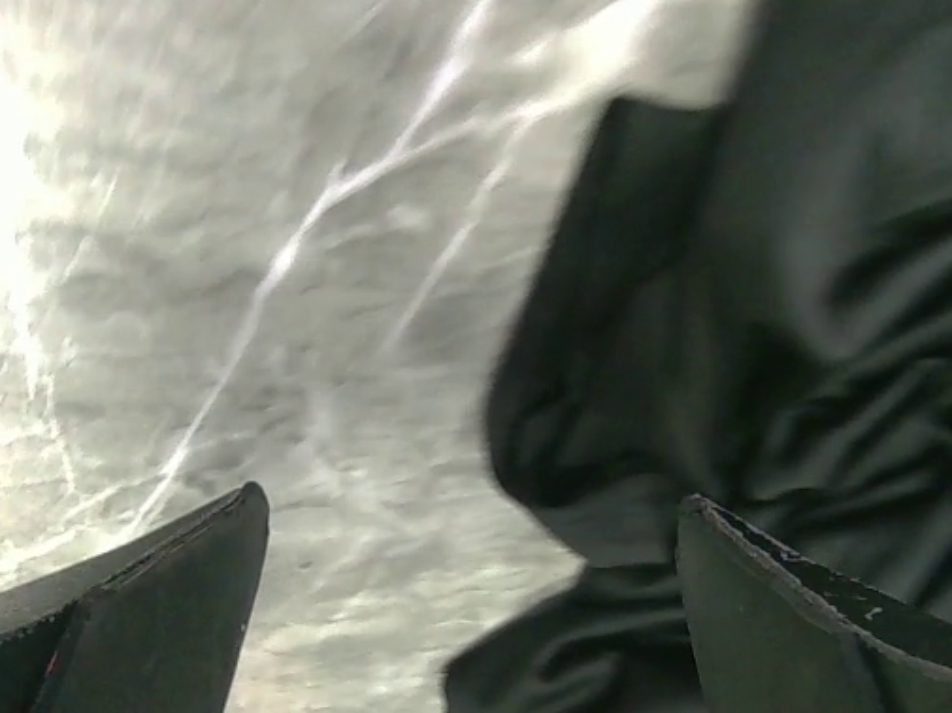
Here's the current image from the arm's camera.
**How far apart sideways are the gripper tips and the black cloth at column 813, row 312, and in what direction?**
right: 75 mm

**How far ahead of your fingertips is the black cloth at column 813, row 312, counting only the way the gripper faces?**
~41 mm

